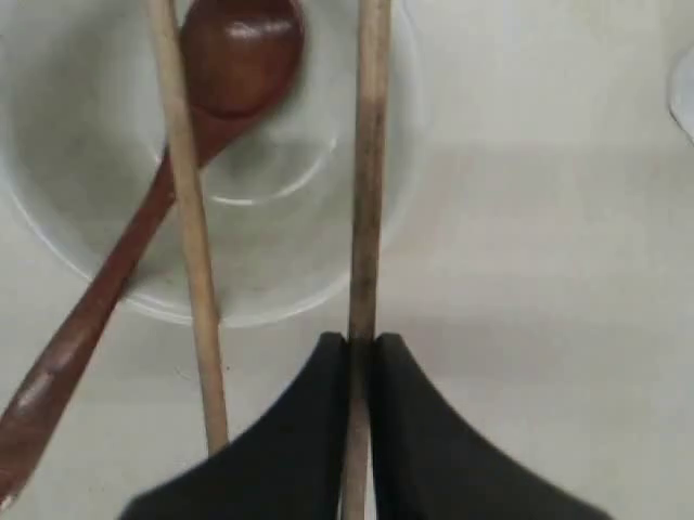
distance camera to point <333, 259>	17.1 cm
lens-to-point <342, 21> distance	19.4 cm
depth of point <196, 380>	23.8 cm
